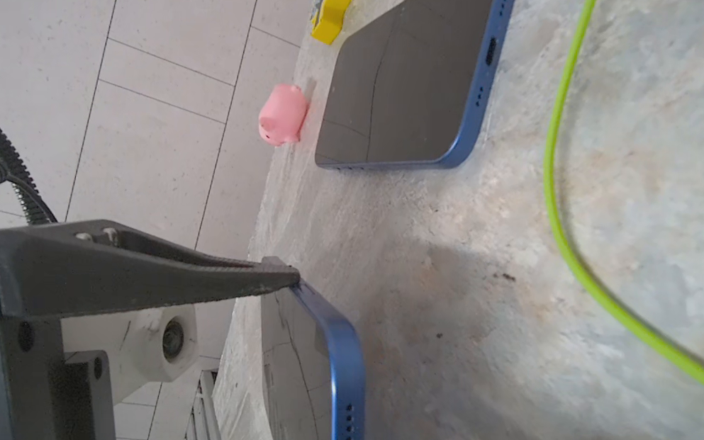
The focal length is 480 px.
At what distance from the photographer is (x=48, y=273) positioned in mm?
129

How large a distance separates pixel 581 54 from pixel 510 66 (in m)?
0.030

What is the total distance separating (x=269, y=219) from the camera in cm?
41.9

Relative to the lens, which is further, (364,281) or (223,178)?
(223,178)

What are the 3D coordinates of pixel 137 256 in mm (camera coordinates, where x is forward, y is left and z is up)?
(140, 62, -11)

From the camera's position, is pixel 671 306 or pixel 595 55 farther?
pixel 595 55

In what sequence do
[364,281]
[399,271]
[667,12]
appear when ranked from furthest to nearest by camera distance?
[364,281], [399,271], [667,12]

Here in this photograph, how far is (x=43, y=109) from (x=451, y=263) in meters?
0.459

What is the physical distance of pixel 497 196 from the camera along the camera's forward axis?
0.141 m

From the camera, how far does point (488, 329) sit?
13.1 cm

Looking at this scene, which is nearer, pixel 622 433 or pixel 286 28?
pixel 622 433

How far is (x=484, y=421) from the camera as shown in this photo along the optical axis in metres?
0.124

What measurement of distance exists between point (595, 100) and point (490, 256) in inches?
1.86

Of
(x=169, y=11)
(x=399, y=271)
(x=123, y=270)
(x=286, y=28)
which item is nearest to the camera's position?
(x=123, y=270)

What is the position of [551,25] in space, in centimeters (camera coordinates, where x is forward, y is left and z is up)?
(13.8, -5.7, 5.1)

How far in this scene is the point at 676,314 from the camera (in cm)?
8.6

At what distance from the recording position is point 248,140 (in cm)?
52.6

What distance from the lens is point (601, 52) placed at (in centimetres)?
11.9

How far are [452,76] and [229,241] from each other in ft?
1.341

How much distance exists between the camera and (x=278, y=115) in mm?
370

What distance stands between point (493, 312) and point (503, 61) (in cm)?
7.7

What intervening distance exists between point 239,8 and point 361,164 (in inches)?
13.89

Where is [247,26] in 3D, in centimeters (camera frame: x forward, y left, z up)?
(51.4, 10.9, 18.7)
